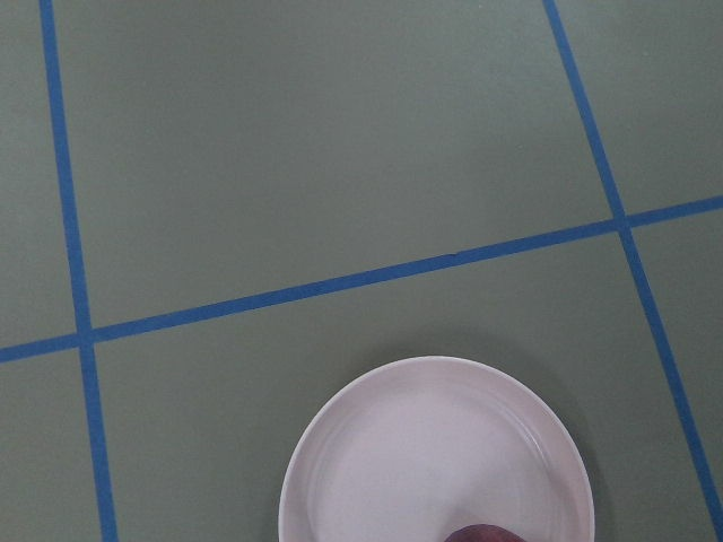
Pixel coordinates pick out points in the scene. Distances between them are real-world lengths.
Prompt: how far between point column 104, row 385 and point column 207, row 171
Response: Roughly 168 millimetres.

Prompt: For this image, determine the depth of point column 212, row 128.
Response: Somewhere near 398 millimetres.

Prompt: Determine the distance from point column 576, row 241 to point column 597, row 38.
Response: It comes to 174 millimetres.

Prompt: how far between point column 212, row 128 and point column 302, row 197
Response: The distance is about 87 millimetres.

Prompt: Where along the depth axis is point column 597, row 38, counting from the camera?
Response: Point column 597, row 38 sits about 426 millimetres away.

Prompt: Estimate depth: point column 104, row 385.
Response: Roughly 358 millimetres from the viewpoint.

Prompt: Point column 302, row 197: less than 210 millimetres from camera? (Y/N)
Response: N.

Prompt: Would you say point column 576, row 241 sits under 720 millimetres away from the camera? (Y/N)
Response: Y.

